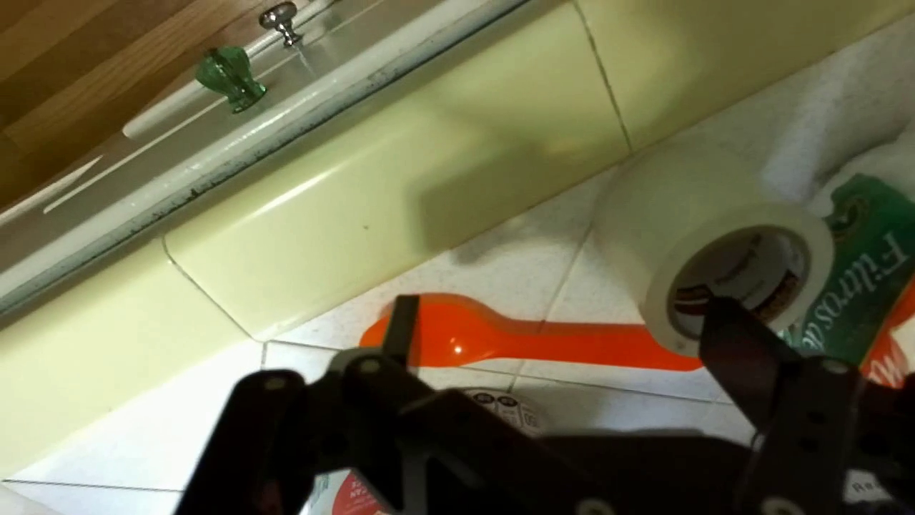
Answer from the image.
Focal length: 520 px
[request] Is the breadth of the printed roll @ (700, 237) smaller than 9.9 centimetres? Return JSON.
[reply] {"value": true}
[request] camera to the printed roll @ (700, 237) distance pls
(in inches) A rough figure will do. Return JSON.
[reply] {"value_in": 6}
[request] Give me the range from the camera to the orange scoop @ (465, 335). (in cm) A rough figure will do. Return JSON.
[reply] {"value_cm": 20}
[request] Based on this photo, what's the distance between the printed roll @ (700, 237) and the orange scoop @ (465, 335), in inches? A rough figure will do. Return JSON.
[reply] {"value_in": 4}
